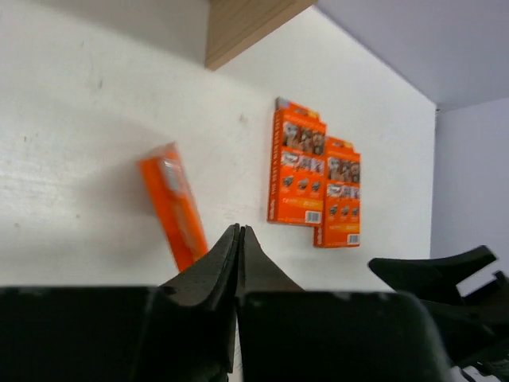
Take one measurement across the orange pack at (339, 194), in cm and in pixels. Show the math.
Real size: about 19.6 cm
Edge pixels: (336, 246), (343, 141)
Size in pixels = sqrt((343 - 336)^2 + (246 - 141)^2) = 105 px
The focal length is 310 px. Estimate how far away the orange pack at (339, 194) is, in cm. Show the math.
Depth = focal length * real size / size in pixels = 310 * 19.6 / 105 = 57.9 cm
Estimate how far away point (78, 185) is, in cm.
32.6
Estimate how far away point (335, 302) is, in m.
0.042
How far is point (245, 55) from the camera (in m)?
0.465
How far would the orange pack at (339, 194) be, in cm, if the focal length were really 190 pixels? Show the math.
Depth = focal length * real size / size in pixels = 190 * 19.6 / 105 = 35.5 cm
